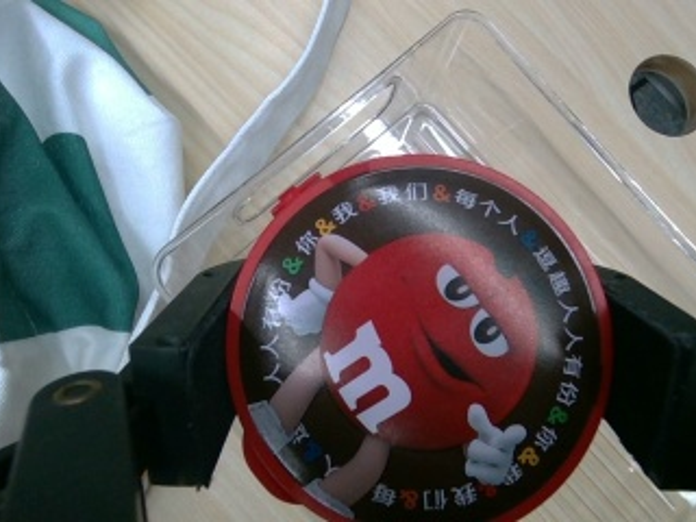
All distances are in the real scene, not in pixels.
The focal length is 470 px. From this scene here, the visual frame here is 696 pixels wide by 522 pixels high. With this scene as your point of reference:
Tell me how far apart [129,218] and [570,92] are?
23.8cm

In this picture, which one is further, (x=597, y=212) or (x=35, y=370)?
(x=597, y=212)

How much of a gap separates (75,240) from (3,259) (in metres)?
0.024

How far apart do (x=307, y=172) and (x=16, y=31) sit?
138 mm

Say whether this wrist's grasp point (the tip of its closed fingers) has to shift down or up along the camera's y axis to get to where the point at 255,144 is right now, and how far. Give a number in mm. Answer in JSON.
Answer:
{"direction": "up", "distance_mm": 61}

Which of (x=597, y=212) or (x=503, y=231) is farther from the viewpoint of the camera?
(x=597, y=212)

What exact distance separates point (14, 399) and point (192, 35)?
195 millimetres

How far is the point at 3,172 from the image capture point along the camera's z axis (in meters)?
0.175

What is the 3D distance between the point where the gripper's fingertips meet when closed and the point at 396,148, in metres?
0.152

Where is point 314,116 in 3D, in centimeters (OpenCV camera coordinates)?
(-1.7, -7.6, 25.0)

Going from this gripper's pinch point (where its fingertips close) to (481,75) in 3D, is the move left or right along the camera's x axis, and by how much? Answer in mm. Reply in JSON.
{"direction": "right", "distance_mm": 61}

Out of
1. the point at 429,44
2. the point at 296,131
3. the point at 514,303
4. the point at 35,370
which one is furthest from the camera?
the point at 296,131

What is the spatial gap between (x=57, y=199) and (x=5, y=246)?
0.027 m

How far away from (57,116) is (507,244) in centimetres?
19.9

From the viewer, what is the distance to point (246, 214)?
9.42 inches

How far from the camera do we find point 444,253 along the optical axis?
0.220 ft

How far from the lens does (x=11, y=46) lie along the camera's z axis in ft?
0.682

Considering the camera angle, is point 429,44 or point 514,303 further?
point 429,44

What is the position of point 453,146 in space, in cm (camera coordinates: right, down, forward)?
(5.7, -6.1, 25.1)

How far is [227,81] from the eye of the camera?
250 millimetres

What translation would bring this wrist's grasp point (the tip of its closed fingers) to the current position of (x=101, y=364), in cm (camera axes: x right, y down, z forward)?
(-11.0, 3.4, 7.7)

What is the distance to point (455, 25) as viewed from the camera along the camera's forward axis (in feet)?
0.602

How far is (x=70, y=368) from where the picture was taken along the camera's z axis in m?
0.180

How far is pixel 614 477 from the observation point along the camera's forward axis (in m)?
0.234

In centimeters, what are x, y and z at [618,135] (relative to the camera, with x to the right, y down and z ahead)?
(15.1, -7.0, 25.7)

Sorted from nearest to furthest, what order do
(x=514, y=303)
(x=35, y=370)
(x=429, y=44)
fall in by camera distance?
1. (x=514, y=303)
2. (x=35, y=370)
3. (x=429, y=44)

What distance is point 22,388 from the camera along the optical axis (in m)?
0.145
